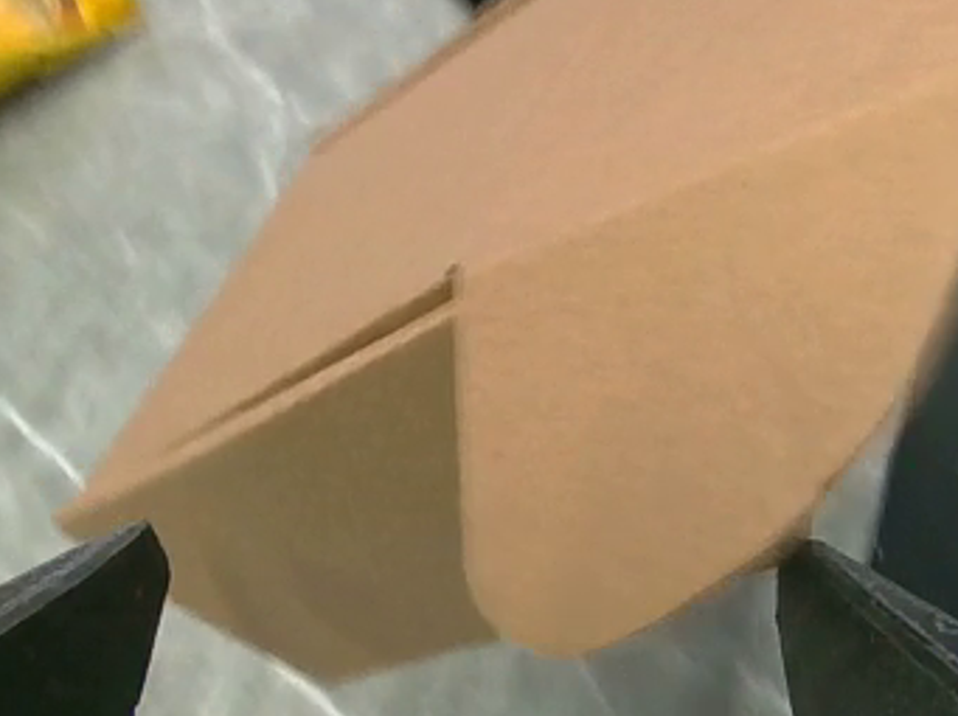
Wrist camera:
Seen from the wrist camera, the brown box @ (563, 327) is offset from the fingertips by 0.011 meters to the right.
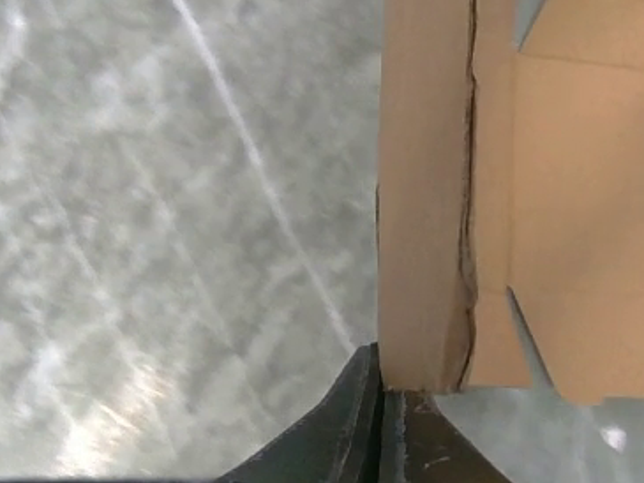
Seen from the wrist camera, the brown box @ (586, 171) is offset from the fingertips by 0.076 meters to the right.
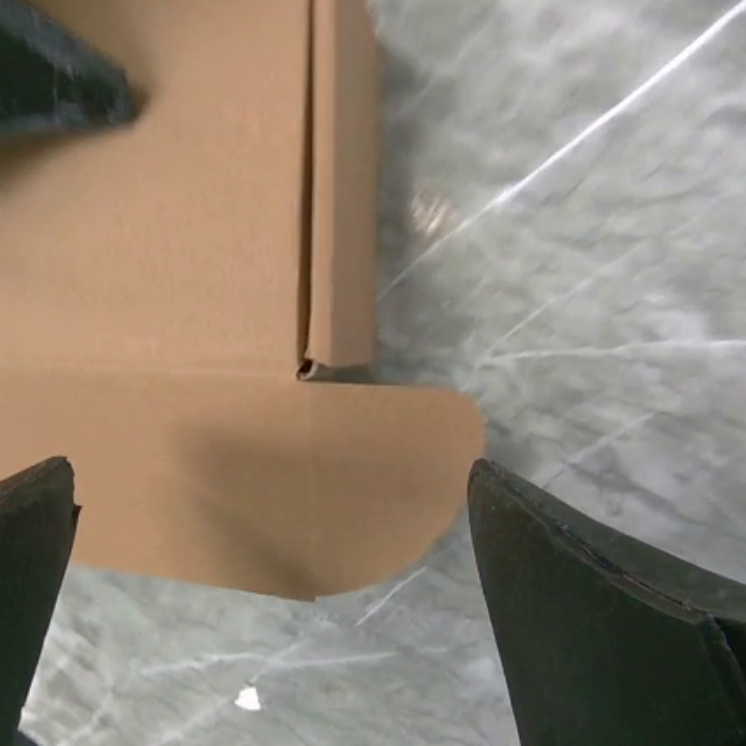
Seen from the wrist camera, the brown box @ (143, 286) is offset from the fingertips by 0.032 meters to the left.
